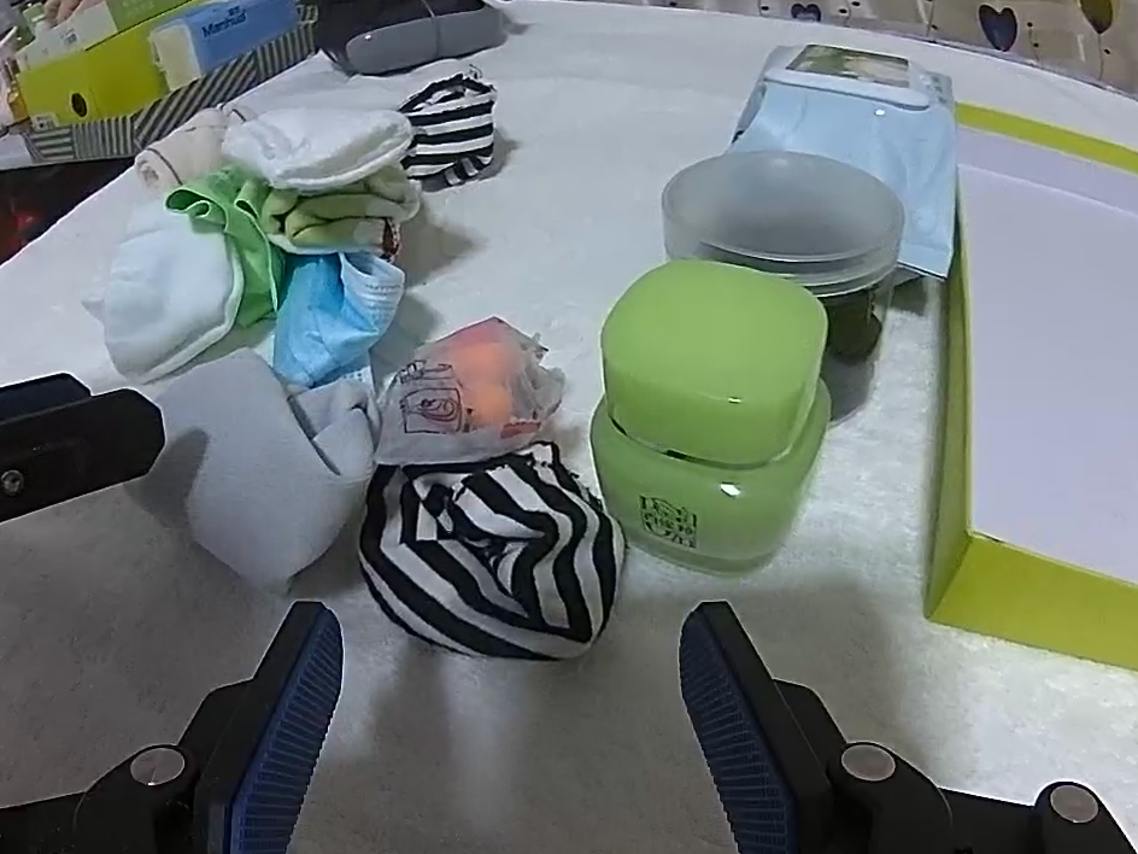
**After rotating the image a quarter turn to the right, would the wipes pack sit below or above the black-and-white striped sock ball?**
below

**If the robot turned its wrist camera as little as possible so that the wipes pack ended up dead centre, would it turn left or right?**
right

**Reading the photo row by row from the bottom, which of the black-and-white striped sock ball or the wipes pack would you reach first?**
the black-and-white striped sock ball

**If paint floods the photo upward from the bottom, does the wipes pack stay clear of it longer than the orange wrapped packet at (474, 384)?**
yes

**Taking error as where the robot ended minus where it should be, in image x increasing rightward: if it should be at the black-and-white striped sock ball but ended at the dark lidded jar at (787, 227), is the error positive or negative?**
positive

